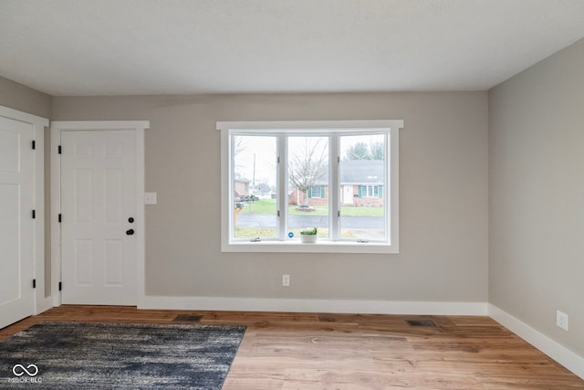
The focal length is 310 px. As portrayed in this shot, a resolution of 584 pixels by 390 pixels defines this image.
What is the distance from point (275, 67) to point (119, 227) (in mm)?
2499

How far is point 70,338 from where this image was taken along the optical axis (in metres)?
2.75

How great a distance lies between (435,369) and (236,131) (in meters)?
2.88

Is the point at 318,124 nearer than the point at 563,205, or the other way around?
the point at 563,205

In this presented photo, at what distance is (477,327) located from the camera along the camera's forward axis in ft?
9.86

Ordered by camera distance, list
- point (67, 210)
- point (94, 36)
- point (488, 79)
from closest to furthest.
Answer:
point (94, 36) < point (488, 79) < point (67, 210)

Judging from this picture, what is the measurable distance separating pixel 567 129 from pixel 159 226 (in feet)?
12.6

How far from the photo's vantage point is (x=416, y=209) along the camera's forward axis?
3.33 metres

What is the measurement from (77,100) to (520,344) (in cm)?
505

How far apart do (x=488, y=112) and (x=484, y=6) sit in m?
1.78

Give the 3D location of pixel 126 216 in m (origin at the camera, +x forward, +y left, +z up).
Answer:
(3.53, 1.89, -0.24)

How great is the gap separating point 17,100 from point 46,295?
208cm

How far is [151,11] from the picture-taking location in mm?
1857

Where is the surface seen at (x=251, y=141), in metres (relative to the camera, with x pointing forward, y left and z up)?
(3.58, 0.47, 0.62)

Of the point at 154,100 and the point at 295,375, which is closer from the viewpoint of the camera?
the point at 295,375

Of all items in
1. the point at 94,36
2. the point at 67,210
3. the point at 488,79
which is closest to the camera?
the point at 94,36

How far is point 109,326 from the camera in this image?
2990mm

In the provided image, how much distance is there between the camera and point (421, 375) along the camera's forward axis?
2223mm

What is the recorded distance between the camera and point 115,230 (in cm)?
354

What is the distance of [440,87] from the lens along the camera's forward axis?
316 centimetres

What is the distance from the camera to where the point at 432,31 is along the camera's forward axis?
208cm

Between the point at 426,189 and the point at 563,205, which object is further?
the point at 426,189

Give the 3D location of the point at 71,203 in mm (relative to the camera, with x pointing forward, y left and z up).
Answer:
(3547, 2526, -94)
